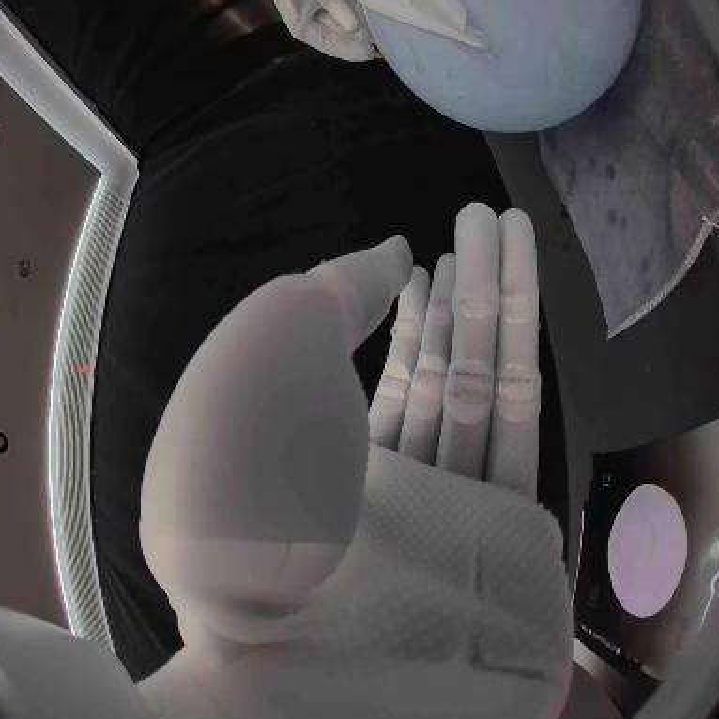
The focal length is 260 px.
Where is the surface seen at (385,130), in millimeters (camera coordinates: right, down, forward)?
(94, -587, 692)

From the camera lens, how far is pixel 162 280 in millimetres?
844

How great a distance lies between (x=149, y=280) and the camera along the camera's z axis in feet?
2.845

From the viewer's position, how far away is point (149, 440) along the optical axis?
790mm

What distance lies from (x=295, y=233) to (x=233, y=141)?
546 millimetres

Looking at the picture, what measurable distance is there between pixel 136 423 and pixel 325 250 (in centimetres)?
97.0

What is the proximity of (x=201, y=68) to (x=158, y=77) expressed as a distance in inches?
9.41

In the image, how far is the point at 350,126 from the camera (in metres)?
0.718

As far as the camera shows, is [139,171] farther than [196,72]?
Yes

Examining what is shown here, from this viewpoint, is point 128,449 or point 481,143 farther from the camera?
point 128,449

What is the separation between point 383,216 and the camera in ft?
2.200

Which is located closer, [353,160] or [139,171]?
[353,160]

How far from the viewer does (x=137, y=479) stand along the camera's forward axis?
2.578 ft

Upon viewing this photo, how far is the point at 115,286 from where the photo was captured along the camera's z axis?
3.067 ft

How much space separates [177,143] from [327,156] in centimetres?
94.9

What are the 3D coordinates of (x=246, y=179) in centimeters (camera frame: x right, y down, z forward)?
(-41.2, -52.8, 78.9)

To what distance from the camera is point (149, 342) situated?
83.1cm

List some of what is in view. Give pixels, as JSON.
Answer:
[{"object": "pale blue balloon", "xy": [524, 29]}, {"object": "cut packet", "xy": [654, 554]}, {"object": "towel", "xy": [667, 196]}]
